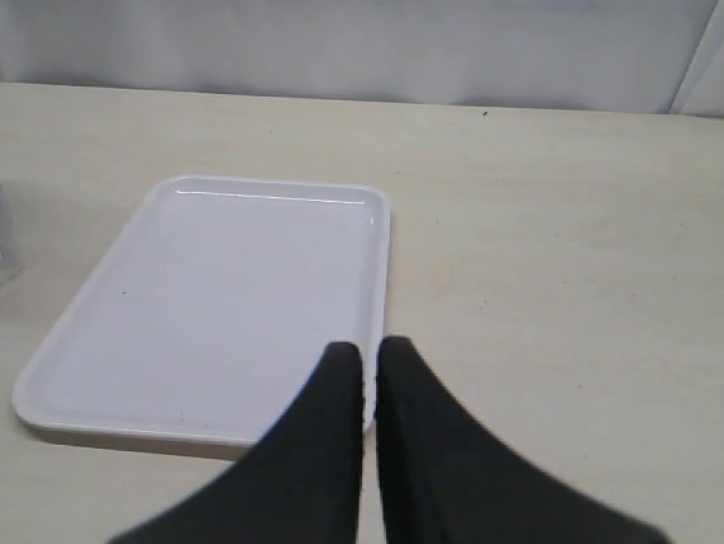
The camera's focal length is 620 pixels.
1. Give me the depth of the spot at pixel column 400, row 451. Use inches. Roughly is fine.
approximately 3 inches
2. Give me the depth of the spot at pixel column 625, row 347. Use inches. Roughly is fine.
approximately 16 inches
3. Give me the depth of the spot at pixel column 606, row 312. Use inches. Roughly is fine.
approximately 17 inches
